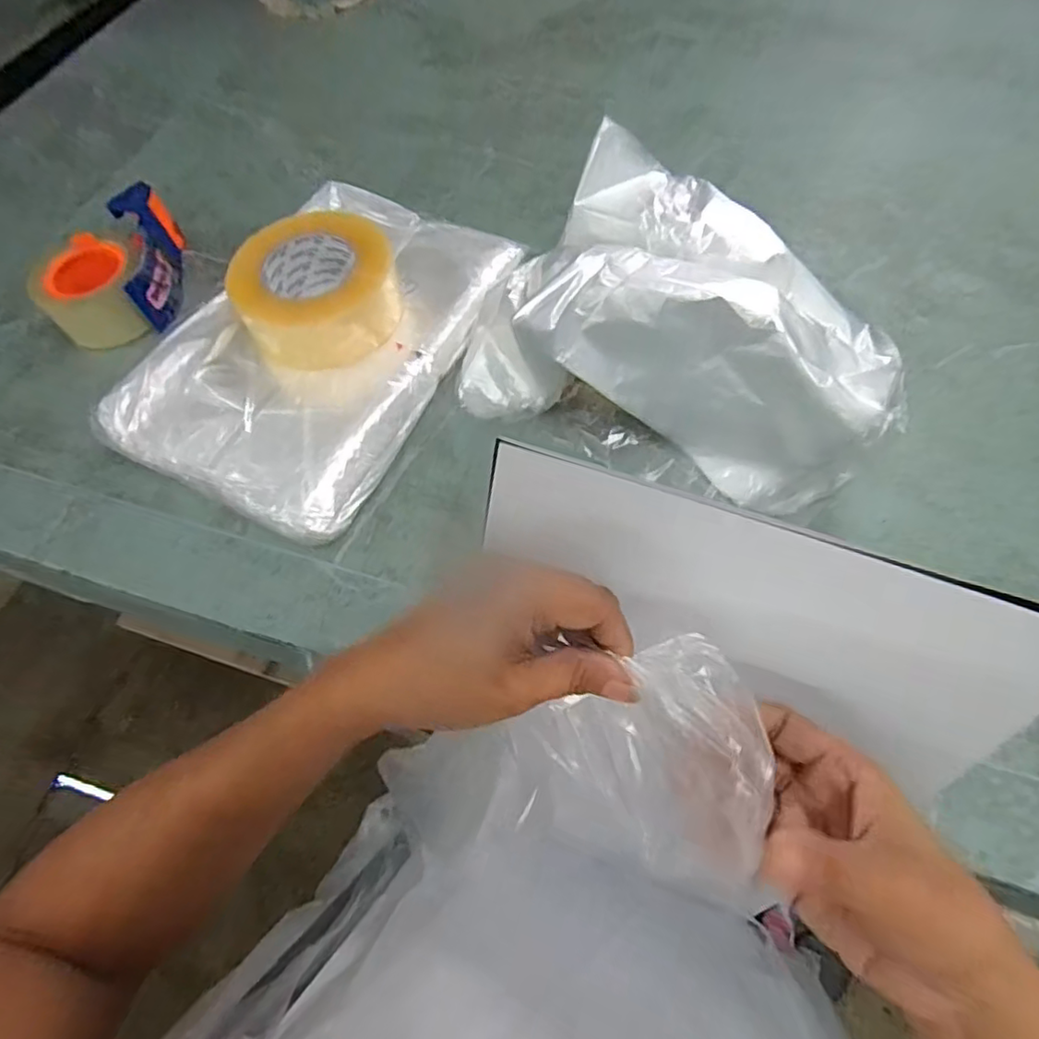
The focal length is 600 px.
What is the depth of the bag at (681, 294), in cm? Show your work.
Opposite edges: (520, 265), (851, 477)
Actual span ≈ 29.8 cm
Apparent span = √((851 − 520)² + (477 − 265)²) = 393 px
Depth = focal length × actual span ÷ apparent span = 600 × 29.8 ÷ 393 = 45.5 cm
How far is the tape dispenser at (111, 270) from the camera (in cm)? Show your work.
Opposite edges: (54, 324), (171, 213)
Actual span ≈ 15.5 cm
Apparent span = √((171 − 54)² + (324 − 213)²) = 161 px
Depth = focal length × actual span ÷ apparent span = 600 × 15.5 ÷ 161 = 57.8 cm
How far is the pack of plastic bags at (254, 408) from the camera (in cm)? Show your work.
Opposite edges: (391, 200), (207, 495)
Actual span ≈ 30.2 cm
Apparent span = √((391 − 207)² + (495 − 200)²) = 348 px
Depth = focal length × actual span ÷ apparent span = 600 × 30.2 ÷ 348 = 52.1 cm
